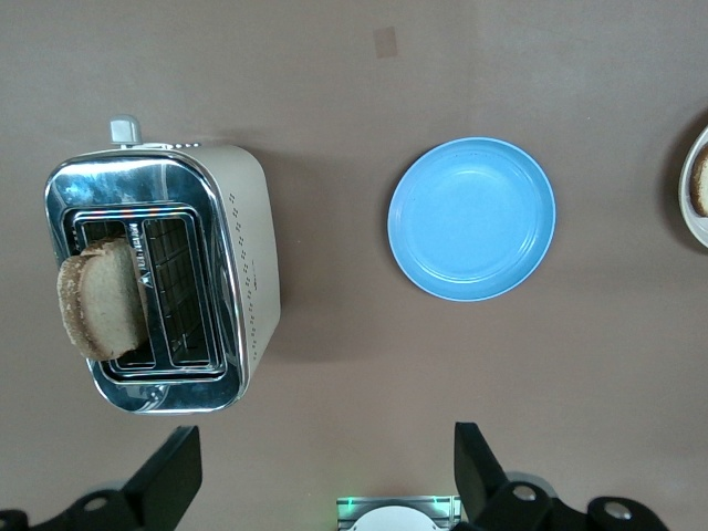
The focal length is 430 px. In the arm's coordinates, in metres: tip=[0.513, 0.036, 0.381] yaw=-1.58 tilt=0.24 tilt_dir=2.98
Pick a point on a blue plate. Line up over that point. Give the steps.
Blue plate: at (472, 218)
Where the gripper would land: (360, 219)
Gap right in the image: about 0.138 m
Gap up in the image: about 0.001 m
Image right, in the arm's axes = (cos(yaw), sin(yaw)) = (cos(-1.58), sin(-1.58)) = (-0.009, -1.000)
Image up, in the arm's axes = (-sin(yaw), cos(yaw)) = (1.000, -0.009)
Move = gap right * image right + gap up * image up = 0.138 * (-0.009, -1.000) + 0.001 * (1.000, -0.009) = (0.000, -0.138) m
Goal = tip + move = (0.513, 0.036) + (0.000, -0.138) = (0.513, -0.102) m
Distance to move = sqrt(0.000^2 + (-0.138)^2) = 0.138 m
Already lined up (within 0.02 m)? 0.138 >= 0.02, so no
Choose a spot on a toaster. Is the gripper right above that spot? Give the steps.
Toaster: at (243, 256)
Where the gripper would land: (360, 219)
Gap right in the image: about -0.104 m
Gap up in the image: about -0.002 m
Image right, in the arm's axes = (cos(yaw), sin(yaw)) = (cos(-1.58), sin(-1.58)) = (-0.009, -1.000)
Image up, in the arm's axes = (-sin(yaw), cos(yaw)) = (1.000, -0.009)
Move = gap right * image right + gap up * image up = -0.104 * (-0.009, -1.000) + (-0.002) * (1.000, -0.009) = (-0.001, 0.104) m
Goal = tip + move = (0.513, 0.036) + (-0.001, 0.104) = (0.512, 0.140) m
Distance to move = sqrt((-0.001)^2 + 0.104^2) = 0.104 m
Lined up (within 0.02 m)? 0.104 >= 0.02, so no
